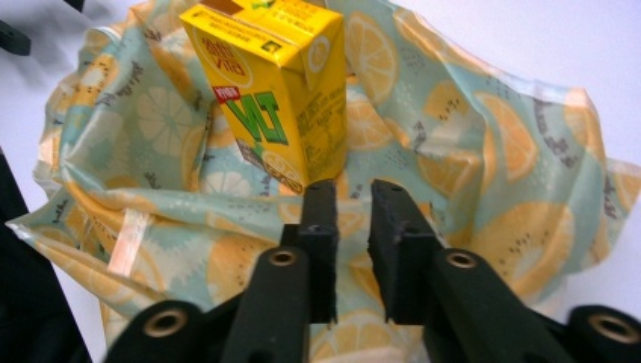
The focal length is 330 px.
1. Looking at this photo, what's the depth of the yellow drink carton at (272, 91)?
(A) 142 mm
(B) 84 mm
A
2. quick q: the spot at pixel (318, 130) under 400 mm from the cam?
(A) Yes
(B) No
A
3. What's the z-distance of the spot at pixel (297, 153) from the camera?
(A) 360 mm
(B) 1584 mm
(C) 755 mm
(D) 172 mm
D
4. Please estimate how far the spot at pixel (150, 203) lies from the yellow drink carton at (272, 91).
(A) 18 mm
(B) 28 mm
(C) 43 mm
(D) 67 mm
D
5. From the viewpoint of this shot, is the spot at pixel (150, 203) under 200 mm away?
(A) No
(B) Yes
B
6. How far away does the spot at pixel (526, 139) sit from the point where this was shot?
(A) 206 mm
(B) 120 mm
B
7. what depth is the spot at pixel (21, 112) at
(A) 514 mm
(B) 927 mm
(C) 1674 mm
(D) 285 mm
D
8. Camera distance of the spot at pixel (43, 309)?
(A) 155 mm
(B) 260 mm
B
